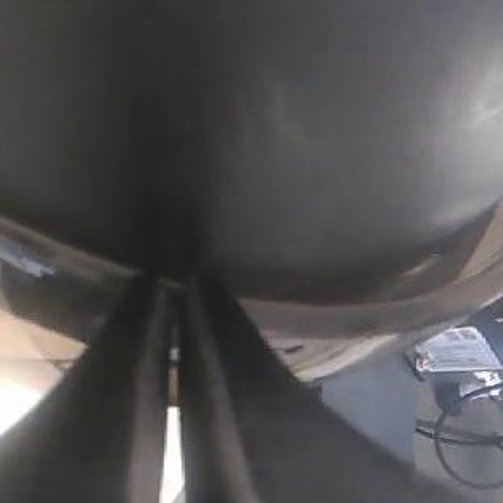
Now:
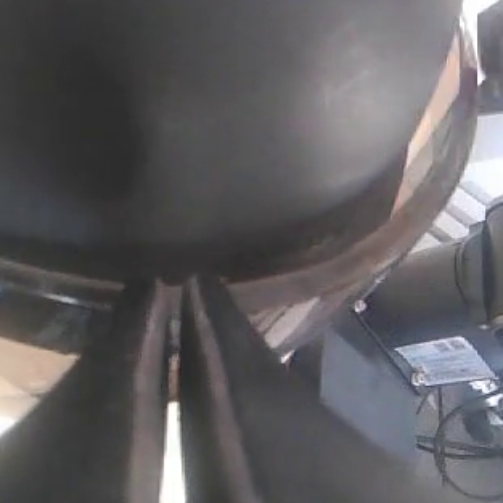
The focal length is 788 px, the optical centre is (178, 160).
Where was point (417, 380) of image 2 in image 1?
[421, 365]
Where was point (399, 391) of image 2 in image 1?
[402, 376]
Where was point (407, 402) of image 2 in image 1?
[410, 388]
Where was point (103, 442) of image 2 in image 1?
on the gripper
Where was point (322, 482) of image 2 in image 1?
on the gripper
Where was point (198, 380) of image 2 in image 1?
on the gripper
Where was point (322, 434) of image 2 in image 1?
on the gripper
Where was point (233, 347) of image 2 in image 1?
on the gripper
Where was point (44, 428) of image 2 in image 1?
on the gripper
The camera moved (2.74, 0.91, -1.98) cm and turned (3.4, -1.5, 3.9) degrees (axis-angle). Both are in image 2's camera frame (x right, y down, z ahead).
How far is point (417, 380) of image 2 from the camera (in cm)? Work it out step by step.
Same point in image 1: (421, 365)
Lens distortion: small
Without the rotation = (421, 365) rotated by (-3.4, 1.5, -3.9) degrees = (464, 399)
Disparity in x = 464 - 417 = 47 px
Pixels from centre = 464 - 178 = 286 px
Depth = (focal length · move right - pixels from centre · move ahead) / disparity = (788 · 2.74 - 286 · (-1.98)) / 47 = (2159.12 - (-566.28)) / 47 = 2725.4 / 47 = 58.0 cm
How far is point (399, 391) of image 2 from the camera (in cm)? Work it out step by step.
Same point in image 1: (402, 376)
Lens distortion: small
Without the rotation = (402, 376) rotated by (-3.4, 1.5, -3.9) degrees = (445, 412)
Disparity in x = 445 - 399 = 46 px
Pixels from centre = 445 - 178 = 267 px
Depth = (focal length · move right - pixels from centre · move ahead) / disparity = (788 · 2.74 - 267 · (-1.98)) / 46 = (2159.12 - (-528.66)) / 46 = 2687.78 / 46 = 58.4 cm
